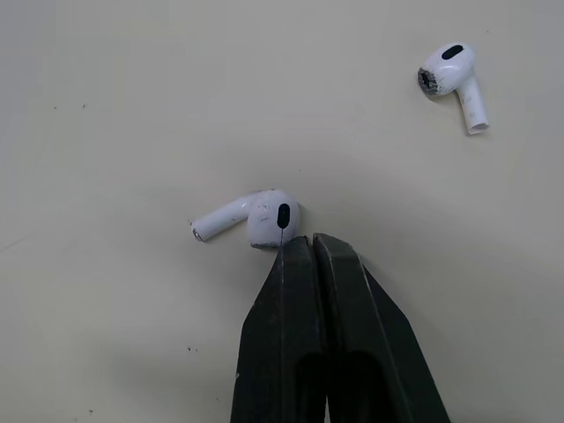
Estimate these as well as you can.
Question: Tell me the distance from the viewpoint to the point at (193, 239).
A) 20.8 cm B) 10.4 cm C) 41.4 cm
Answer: B) 10.4 cm

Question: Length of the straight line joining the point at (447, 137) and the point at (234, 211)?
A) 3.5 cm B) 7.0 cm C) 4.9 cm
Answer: B) 7.0 cm

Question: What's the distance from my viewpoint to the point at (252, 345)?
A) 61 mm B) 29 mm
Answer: A) 61 mm

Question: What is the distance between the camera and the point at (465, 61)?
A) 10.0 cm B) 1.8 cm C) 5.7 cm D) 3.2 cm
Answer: A) 10.0 cm

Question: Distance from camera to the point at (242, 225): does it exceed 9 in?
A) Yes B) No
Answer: B) No

